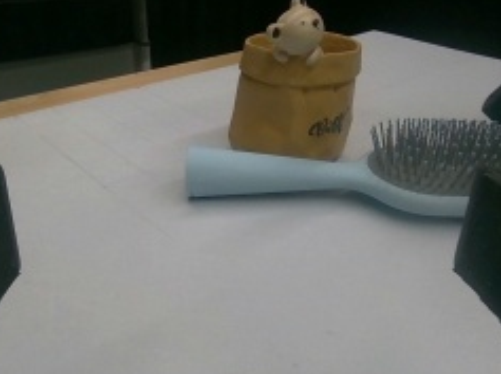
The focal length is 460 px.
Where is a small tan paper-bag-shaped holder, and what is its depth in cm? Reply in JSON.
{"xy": [292, 113], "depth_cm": 27.7}
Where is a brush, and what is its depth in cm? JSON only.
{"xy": [430, 155], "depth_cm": 26.1}
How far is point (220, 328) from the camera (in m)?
0.192
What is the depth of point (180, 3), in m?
1.917
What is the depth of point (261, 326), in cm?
19.4
